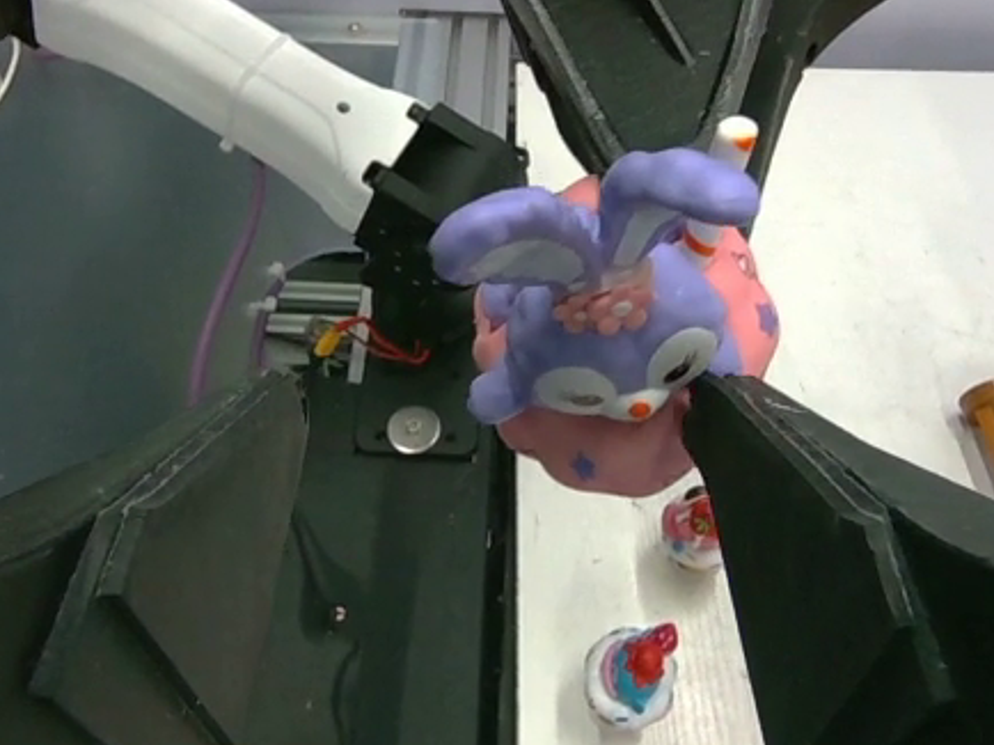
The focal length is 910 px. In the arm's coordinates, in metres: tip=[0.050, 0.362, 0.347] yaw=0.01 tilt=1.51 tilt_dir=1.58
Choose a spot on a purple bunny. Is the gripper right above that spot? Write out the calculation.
Purple bunny: pixel (612, 310)
Where the gripper would land: (475, 720)
Gap right in the picture ≈ 0.017 m
Gap up in the picture ≈ -0.008 m (measured parallel to the ground, though from here the point appears above the landing spot)
Picture right, in the arm's axes = (cos(yaw), sin(yaw)) = (cos(0.01), sin(0.01)) = (1.000, 0.010)
Picture up, in the arm's axes = (-sin(yaw), cos(yaw)) = (-0.010, 1.000)
Move = gap right × picture right + gap up × picture up = 0.017 × (1.000, 0.010) + (-0.008) × (-0.010, 1.000) = (0.017, -0.008) m
Goal = tip + move = (0.050, 0.362) + (0.017, -0.008) = (0.067, 0.354) m
Distance to move = √(0.017² + (-0.008)²) = 0.019 m
Lined up (within 0.02 m)? 0.019 < 0.02, so yes
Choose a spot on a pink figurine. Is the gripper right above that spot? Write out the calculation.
Pink figurine: pixel (688, 528)
Where the gripper would land: (475, 720)
Gap right in the picture ≈ 0.099 m
Gap up in the picture ≈ 0.072 m
Picture right, in the arm's axes = (cos(yaw), sin(yaw)) = (cos(0.01), sin(0.01)) = (1.000, 0.010)
Picture up, in the arm's axes = (-sin(yaw), cos(yaw)) = (-0.010, 1.000)
Move = gap right × picture right + gap up × picture up = 0.099 × (1.000, 0.010) + 0.072 × (-0.010, 1.000) = (0.098, 0.073) m
Goal = tip + move = (0.050, 0.362) + (0.098, 0.073) = (0.148, 0.435) m
Distance to move = √(0.098² + 0.073²) = 0.122 m
Lined up (within 0.02 m)? 0.122 ≥ 0.02, so no
